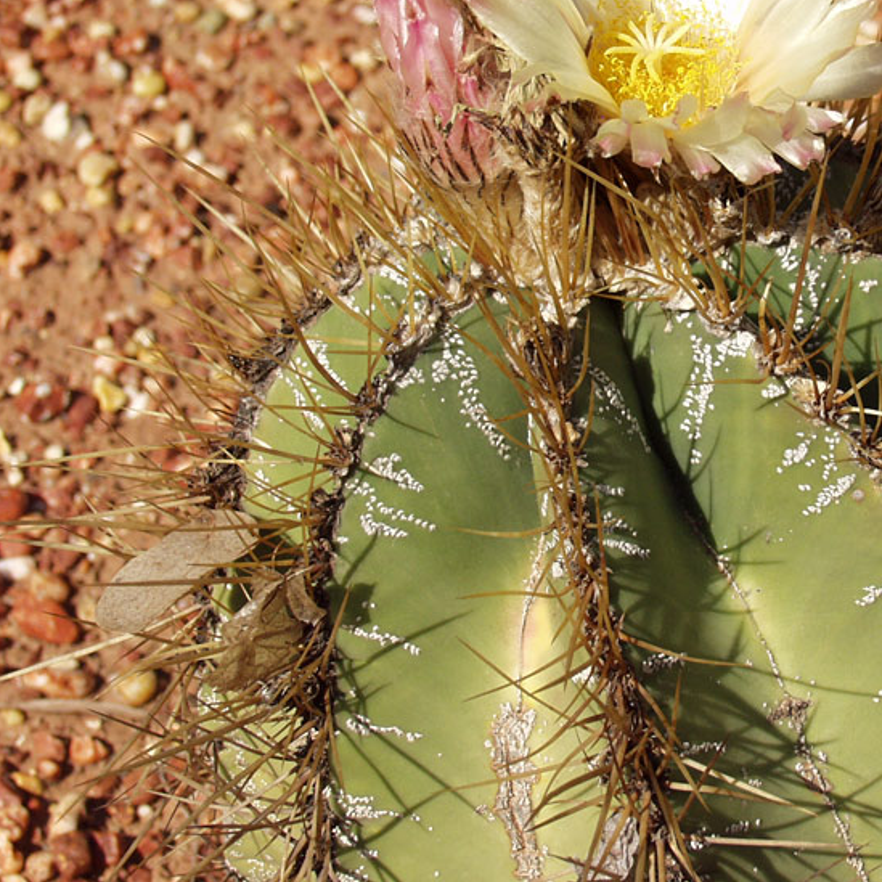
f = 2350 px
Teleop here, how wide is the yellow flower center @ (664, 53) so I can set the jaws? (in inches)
0.9 inches
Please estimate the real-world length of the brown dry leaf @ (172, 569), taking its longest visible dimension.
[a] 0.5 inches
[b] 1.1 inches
b
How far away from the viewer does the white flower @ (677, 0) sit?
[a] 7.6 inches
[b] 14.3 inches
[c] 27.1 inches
b
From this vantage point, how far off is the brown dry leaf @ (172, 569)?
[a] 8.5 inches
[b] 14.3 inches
b
